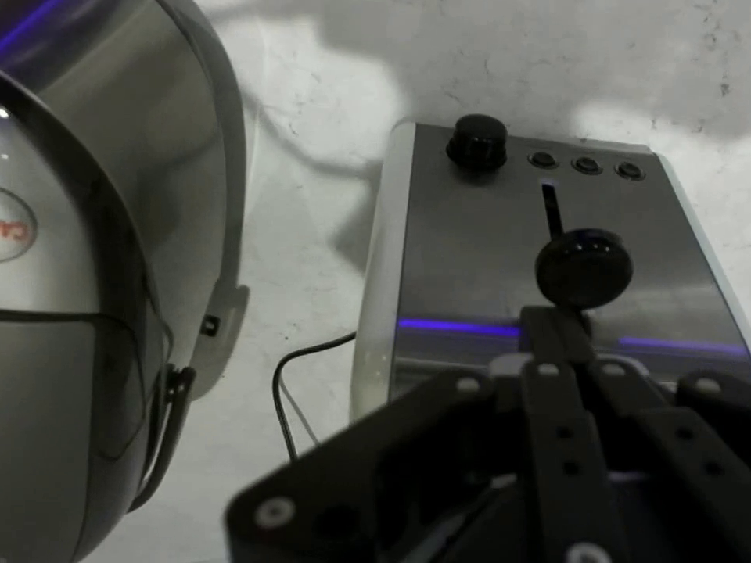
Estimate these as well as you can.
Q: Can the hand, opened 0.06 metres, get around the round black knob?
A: yes
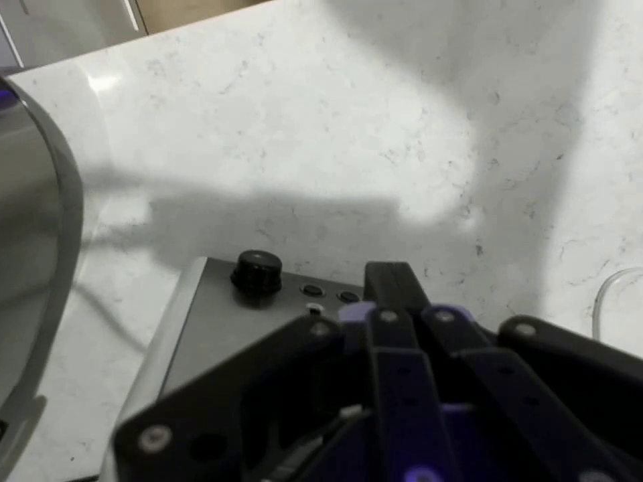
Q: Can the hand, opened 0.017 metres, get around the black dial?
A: no
